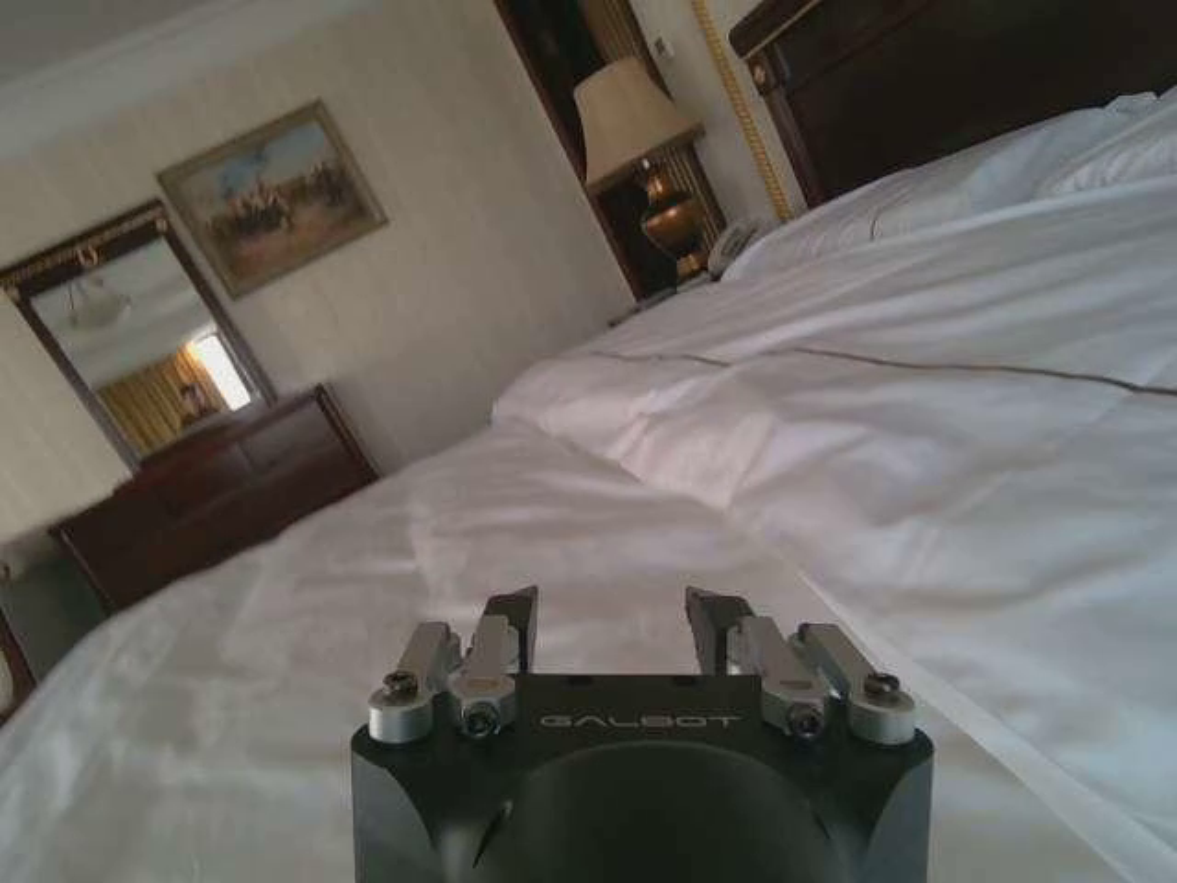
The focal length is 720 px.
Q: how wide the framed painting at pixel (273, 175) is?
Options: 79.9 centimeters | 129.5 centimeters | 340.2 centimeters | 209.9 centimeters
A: 79.9 centimeters
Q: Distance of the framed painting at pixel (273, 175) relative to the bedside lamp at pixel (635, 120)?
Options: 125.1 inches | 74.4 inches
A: 74.4 inches
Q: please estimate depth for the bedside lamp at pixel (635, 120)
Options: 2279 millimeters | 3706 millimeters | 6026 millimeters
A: 2279 millimeters
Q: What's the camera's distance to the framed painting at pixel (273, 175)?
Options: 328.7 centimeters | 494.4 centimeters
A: 328.7 centimeters
